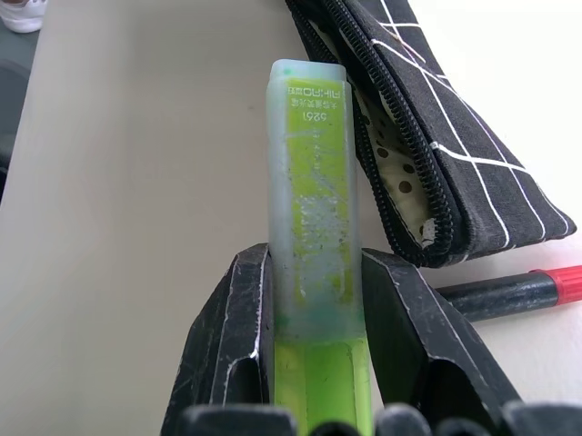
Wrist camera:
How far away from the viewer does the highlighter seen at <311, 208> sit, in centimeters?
9.5 centimeters
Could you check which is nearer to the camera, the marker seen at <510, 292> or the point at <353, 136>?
The point at <353, 136>
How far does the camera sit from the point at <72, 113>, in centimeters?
16.8 centimeters
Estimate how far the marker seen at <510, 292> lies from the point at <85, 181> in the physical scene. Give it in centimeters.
19.1 centimeters
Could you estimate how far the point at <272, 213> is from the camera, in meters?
0.096 meters
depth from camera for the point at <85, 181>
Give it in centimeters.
15.9 centimeters
